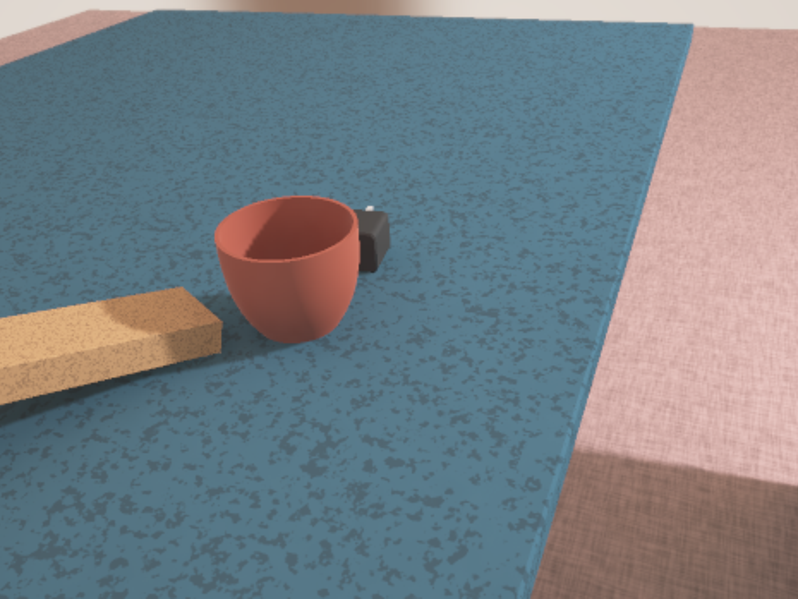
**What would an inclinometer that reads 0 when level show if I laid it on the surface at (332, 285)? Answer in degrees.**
84°

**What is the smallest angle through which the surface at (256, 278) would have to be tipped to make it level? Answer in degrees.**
88°

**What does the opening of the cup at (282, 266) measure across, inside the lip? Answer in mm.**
85 mm

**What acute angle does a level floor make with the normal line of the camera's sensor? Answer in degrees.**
33°

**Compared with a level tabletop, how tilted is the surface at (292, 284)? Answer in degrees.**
87°

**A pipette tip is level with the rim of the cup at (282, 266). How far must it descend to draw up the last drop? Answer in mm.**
66 mm

